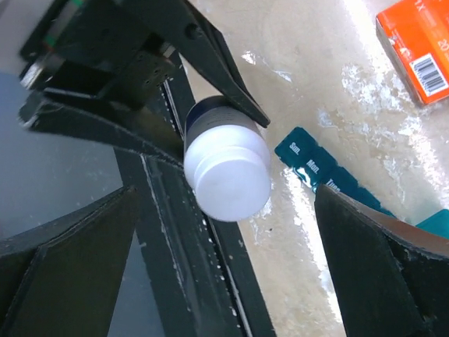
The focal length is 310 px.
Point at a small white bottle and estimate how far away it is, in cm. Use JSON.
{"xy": [226, 151], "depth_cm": 15.3}
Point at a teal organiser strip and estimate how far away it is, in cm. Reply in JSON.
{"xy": [298, 150], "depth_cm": 32.1}
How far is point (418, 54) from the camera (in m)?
0.28
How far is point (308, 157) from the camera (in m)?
0.32
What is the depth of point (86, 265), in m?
0.10
